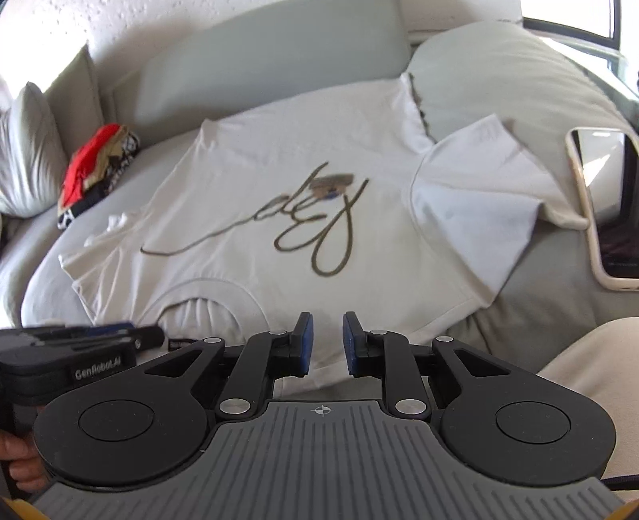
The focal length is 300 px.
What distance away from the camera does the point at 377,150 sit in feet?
1.212

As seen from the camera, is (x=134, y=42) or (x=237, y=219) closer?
(x=237, y=219)

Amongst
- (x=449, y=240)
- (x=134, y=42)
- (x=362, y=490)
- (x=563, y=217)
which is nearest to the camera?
(x=362, y=490)

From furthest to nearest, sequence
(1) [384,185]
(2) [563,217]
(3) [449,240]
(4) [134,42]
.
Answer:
(4) [134,42] → (1) [384,185] → (3) [449,240] → (2) [563,217]

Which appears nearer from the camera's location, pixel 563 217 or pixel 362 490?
pixel 362 490

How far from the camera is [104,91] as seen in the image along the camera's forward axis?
66.8 cm

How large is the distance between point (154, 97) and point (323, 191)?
2.285 ft

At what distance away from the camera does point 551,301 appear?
0.168 m

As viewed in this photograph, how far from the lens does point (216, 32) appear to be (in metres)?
0.537

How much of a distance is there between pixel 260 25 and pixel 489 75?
0.514 meters

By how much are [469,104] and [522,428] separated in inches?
14.93

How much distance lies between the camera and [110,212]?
483 millimetres

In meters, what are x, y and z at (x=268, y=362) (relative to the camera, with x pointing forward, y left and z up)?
(0.078, 0.016, -0.029)

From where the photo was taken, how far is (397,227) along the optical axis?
0.849 ft

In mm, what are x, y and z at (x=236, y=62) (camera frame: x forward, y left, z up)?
(571, 213, 464)

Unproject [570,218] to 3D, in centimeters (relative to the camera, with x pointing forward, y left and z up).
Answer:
(16.7, -18.6, 3.0)

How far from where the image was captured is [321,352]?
195mm

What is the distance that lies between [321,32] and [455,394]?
2.239ft

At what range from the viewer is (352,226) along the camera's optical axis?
271mm

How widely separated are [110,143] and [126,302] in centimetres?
59.9

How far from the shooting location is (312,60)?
54.1 centimetres

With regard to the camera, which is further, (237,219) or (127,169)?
(127,169)

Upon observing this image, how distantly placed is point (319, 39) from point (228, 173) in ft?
1.237
